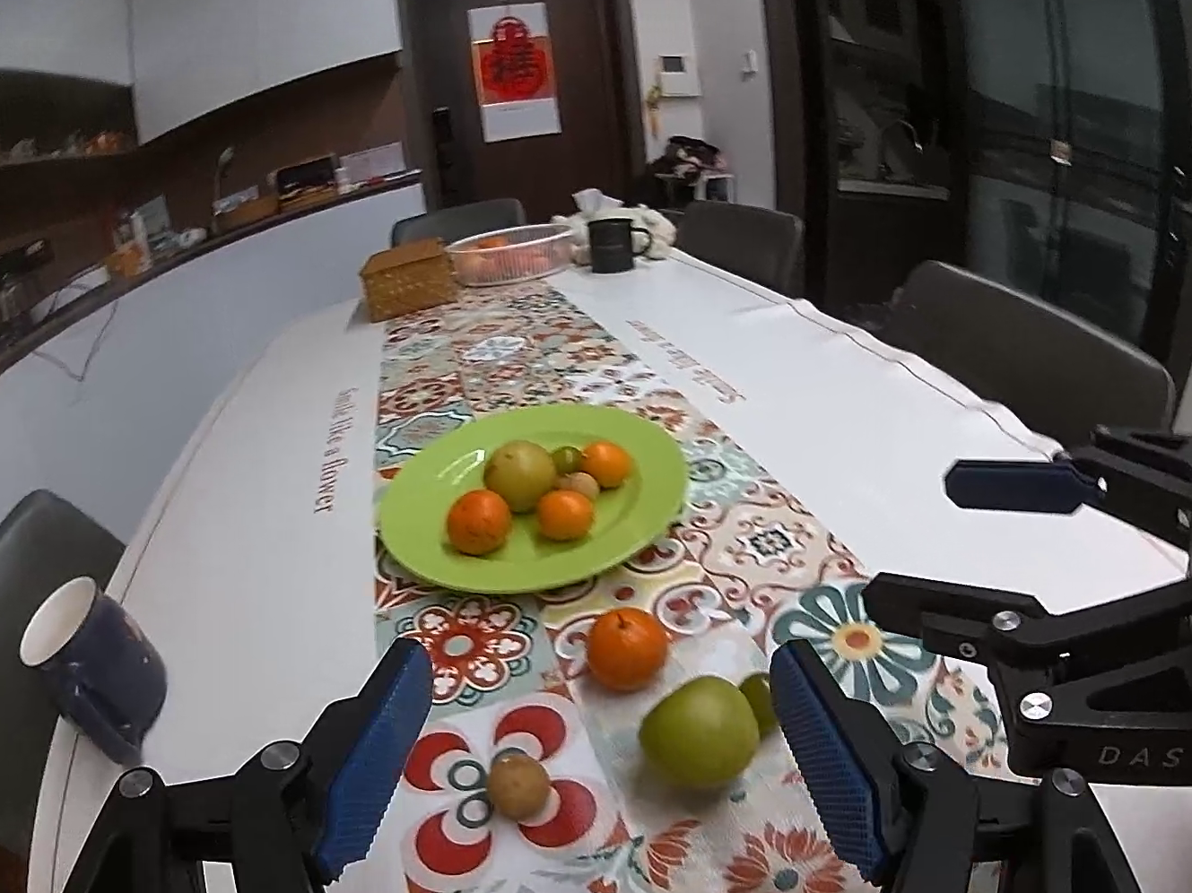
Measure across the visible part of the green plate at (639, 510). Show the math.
Physical size ≈ 21.4 cm
Edges: (379, 528), (686, 469)
Size in the image = √((686 - 379)² + (528 - 469)²) = 313 px
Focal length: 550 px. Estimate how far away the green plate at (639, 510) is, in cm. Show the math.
Distance from the camera = focal length · physical size / size in the image = 550 · 21.4 / 313 = 37.6 cm
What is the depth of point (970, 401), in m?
0.464
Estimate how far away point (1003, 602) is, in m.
0.104
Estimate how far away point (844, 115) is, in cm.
206.7
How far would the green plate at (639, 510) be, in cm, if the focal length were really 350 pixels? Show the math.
Distance from the camera = focal length · physical size / size in the image = 350 · 21.4 / 313 = 23.9 cm
